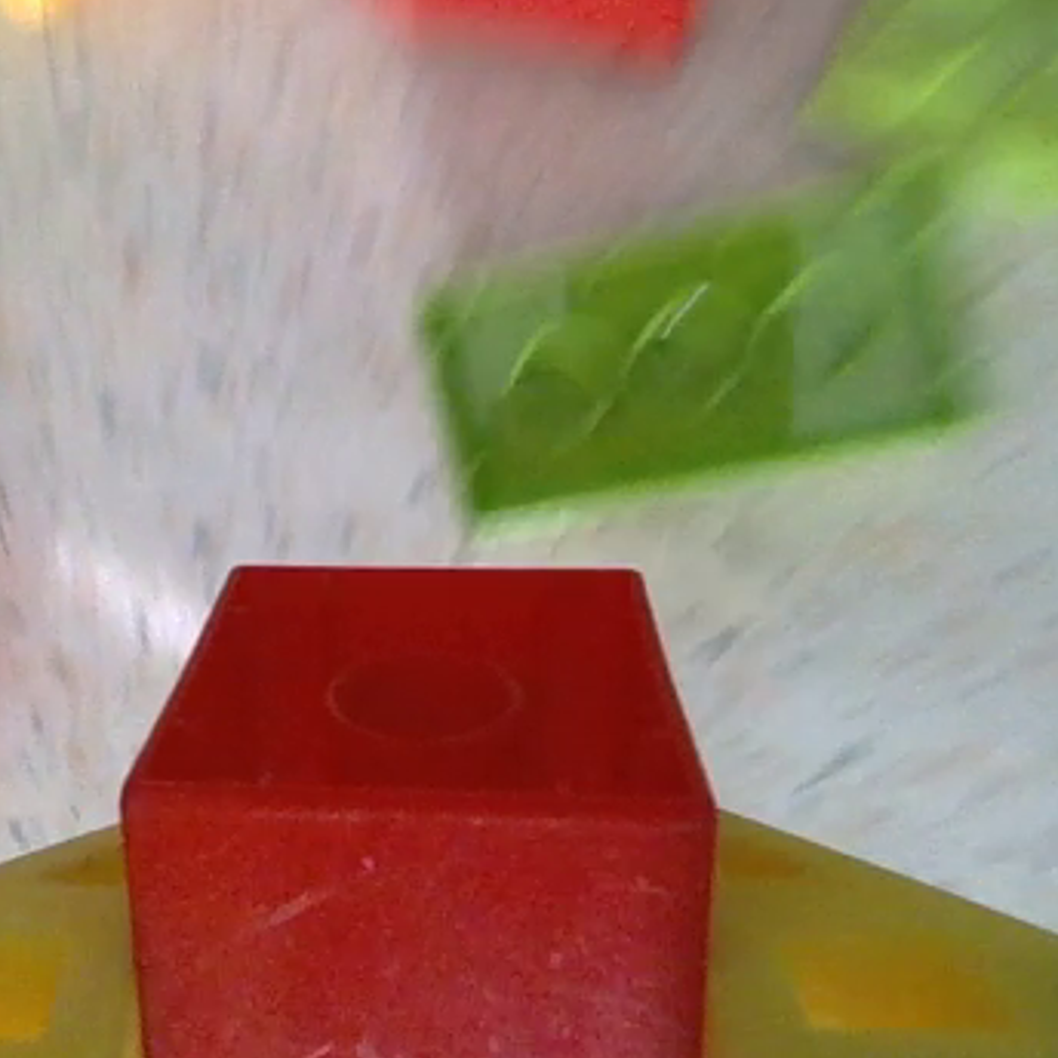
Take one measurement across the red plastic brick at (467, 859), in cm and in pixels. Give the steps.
Actual size ≈ 3.0 cm
Opposite edges: (127, 859), (708, 859)
Size in the image = 708 − 127 = 581 px
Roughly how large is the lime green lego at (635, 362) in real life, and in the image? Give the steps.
Actual size ≈ 6.2 cm
Opposite edges: (440, 406), (948, 294)
Size in the image = √((948 − 440)² + (406 − 294)²) = 520 px
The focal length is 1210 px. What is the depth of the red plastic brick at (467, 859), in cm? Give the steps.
Depth = focal length × actual size ÷ size in the image = 1210 × 3.0 ÷ 581 = 6.2 cm
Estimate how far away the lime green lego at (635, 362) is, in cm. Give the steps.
Depth = focal length × actual size ÷ size in the image = 1210 × 6.2 ÷ 520 = 14.4 cm
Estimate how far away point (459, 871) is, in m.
0.06
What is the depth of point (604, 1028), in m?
0.06
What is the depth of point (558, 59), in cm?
15.8
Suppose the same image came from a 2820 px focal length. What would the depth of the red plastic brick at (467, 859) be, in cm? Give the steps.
Depth = focal length × actual size ÷ size in the image = 2820 × 3.0 ÷ 581 = 14.6 cm
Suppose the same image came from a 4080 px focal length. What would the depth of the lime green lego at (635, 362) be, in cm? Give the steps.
Depth = focal length × actual size ÷ size in the image = 4080 × 6.2 ÷ 520 = 48.6 cm
